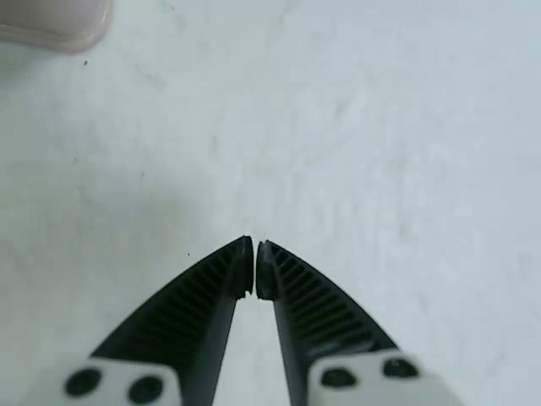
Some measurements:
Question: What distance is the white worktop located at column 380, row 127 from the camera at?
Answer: ~200 mm.

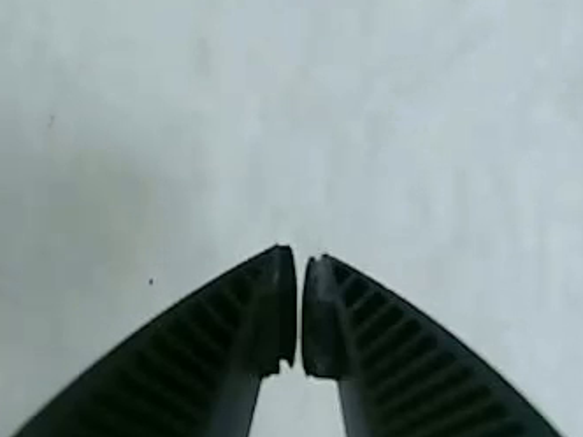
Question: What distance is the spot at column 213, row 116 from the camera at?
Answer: ~186 mm.

